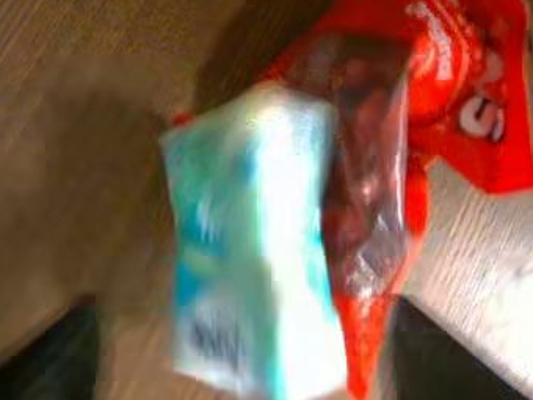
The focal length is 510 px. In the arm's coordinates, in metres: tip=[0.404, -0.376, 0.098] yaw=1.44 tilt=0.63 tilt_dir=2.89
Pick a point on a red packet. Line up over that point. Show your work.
Red packet: pixel (442, 90)
Spot straight below the gripper: (227, 294)
Error right in the image: about 0.070 m
Error up in the image: about 0.063 m
Image right, in the arm's axes = (cos(yaw), sin(yaw)) = (cos(1.44), sin(1.44)) = (0.130, 0.991)
Image up, in the arm's axes = (-sin(yaw), cos(yaw)) = (-0.991, 0.130)
Move = error right * image right + error up * image up = 0.070 * (0.130, 0.991) + 0.063 * (-0.991, 0.130) = (-0.053, 0.078) m
Goal = tip + move = (0.404, -0.376) + (-0.053, 0.078) = (0.351, -0.298) m
Distance to move = sqrt((-0.053)^2 + 0.078^2) = 0.094 m
Lined up before the move (within 0.02 m)? 0.094 >= 0.02, so no
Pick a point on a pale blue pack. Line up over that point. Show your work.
Pale blue pack: pixel (250, 245)
Spot straight below the gripper: (227, 294)
Error right in the image: about 0.005 m
Error up in the image: about 0.013 m
Image right, in the arm's axes = (cos(yaw), sin(yaw)) = (cos(1.44), sin(1.44)) = (0.130, 0.991)
Image up, in the arm's axes = (-sin(yaw), cos(yaw)) = (-0.991, 0.130)
Move = error right * image right + error up * image up = 0.005 * (0.130, 0.991) + 0.013 * (-0.991, 0.130) = (-0.012, 0.007) m
Goal = tip + move = (0.404, -0.376) + (-0.012, 0.007) = (0.392, -0.369) m
Distance to move = sqrt((-0.012)^2 + 0.007^2) = 0.014 m
Lined up before the move (within 0.02 m)? 0.014 < 0.02, so yes
